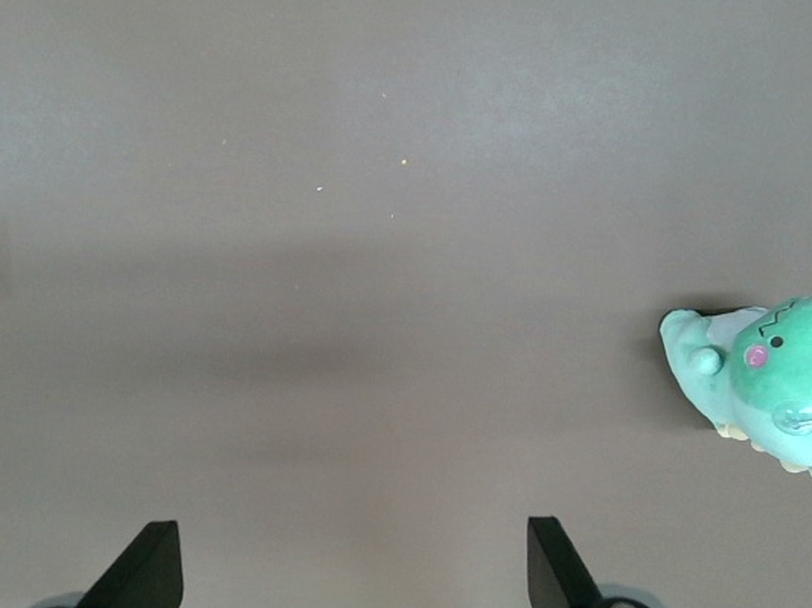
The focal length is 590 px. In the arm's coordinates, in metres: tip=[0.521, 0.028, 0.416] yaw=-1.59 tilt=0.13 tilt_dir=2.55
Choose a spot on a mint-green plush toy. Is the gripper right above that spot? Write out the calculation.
Mint-green plush toy: pixel (777, 377)
Spot straight below the gripper: (409, 278)
Offset right in the image ≈ 0.265 m
Offset up in the image ≈ -0.042 m
Image right, in the arm's axes = (cos(yaw), sin(yaw)) = (cos(-1.59), sin(-1.59)) = (-0.019, -1.000)
Image up, in the arm's axes = (-sin(yaw), cos(yaw)) = (1.000, -0.019)
Move = offset right × image right + offset up × image up = 0.265 × (-0.019, -1.000) + (-0.042) × (1.000, -0.019) = (-0.047, -0.264) m
Goal = tip + move = (0.521, 0.028) + (-0.047, -0.264) = (0.474, -0.236) m
Distance to move = √((-0.047)² + (-0.264)²) = 0.268 m
Lined up (within 0.02 m)? 0.268 ≥ 0.02, so no
